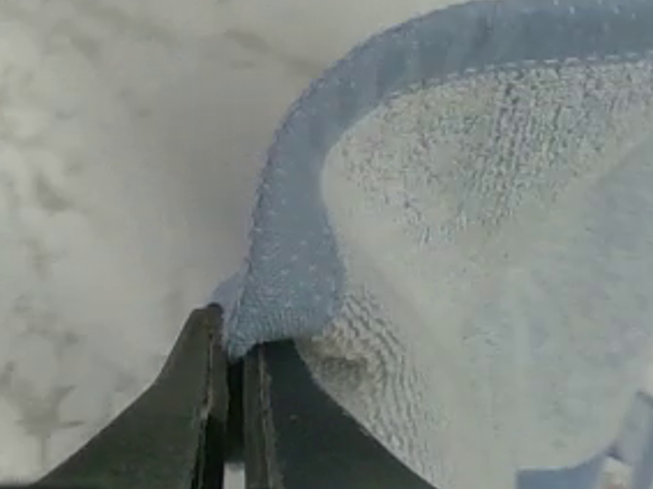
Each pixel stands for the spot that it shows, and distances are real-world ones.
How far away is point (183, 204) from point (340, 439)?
1.411 feet

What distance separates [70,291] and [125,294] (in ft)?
0.100

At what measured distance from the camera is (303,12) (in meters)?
0.548

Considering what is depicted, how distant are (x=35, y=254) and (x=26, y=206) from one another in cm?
2.9

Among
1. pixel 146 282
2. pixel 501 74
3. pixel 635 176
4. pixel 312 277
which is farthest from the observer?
pixel 146 282

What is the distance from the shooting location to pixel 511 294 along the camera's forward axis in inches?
8.04

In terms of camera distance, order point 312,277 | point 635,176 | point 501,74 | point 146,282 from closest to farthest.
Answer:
point 312,277, point 501,74, point 635,176, point 146,282

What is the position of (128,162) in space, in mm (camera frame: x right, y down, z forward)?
(-114, -47, 511)

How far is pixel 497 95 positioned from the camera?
15.7 centimetres

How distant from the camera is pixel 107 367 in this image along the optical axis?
0.486 metres

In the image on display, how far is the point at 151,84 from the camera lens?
52.3cm

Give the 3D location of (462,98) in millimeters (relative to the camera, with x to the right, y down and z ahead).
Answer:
(23, -25, 155)

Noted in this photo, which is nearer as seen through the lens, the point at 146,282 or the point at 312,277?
the point at 312,277

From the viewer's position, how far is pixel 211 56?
533 mm

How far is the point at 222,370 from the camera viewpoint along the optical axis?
11.3 cm

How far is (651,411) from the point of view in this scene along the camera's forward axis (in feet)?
1.727

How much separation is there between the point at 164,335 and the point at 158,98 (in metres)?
0.139

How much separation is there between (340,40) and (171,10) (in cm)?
10.3

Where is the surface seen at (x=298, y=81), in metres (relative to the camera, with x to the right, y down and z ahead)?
(-0.017, -0.097, 0.537)

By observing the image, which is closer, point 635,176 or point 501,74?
point 501,74

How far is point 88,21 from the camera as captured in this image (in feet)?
1.724

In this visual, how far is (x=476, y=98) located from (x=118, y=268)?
37.2cm
